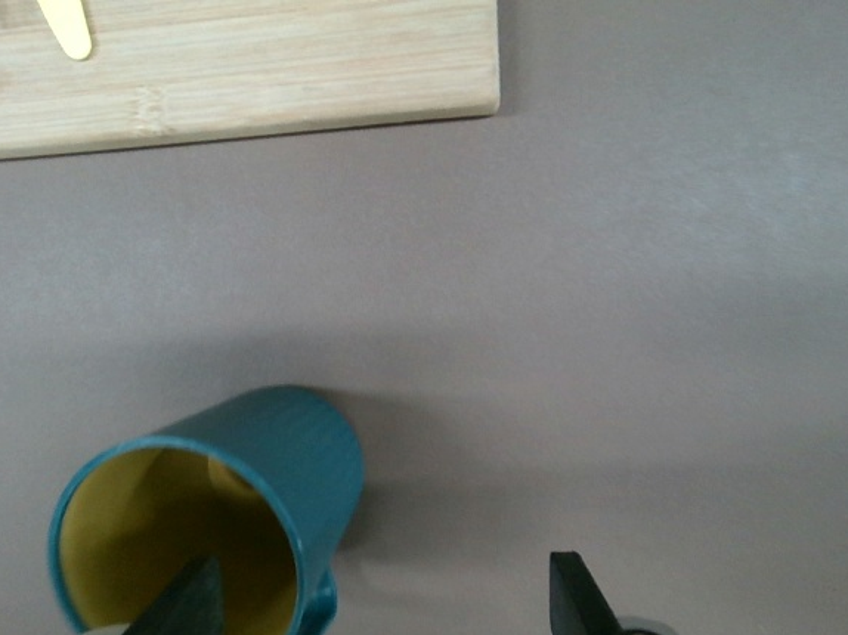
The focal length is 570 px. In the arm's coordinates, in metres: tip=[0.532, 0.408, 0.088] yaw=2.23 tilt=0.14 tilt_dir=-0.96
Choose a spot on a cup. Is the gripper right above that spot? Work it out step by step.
Cup: at (277, 461)
Going straight down, the gripper lands at: (423, 475)
Error right in the picture ≈ -0.032 m
Error up in the picture ≈ 0.029 m
Picture right, in the arm's axes = (cos(yaw), sin(yaw)) = (cos(2.23), sin(2.23)) = (-0.612, 0.790)
Picture up, in the arm's axes = (-sin(yaw), cos(yaw)) = (-0.790, -0.612)
Move = error right · picture right + error up · picture up = -0.032 · (-0.612, 0.790) + 0.029 · (-0.790, -0.612) = (-0.003, -0.043) m
New position = tip + move = (0.532, 0.408) + (-0.003, -0.043) = (0.529, 0.365) m
Distance to move = √((-0.003)² + (-0.043)²) = 0.043 m
Lined up (within 0.02 m)? 0.043 ≥ 0.02, so no
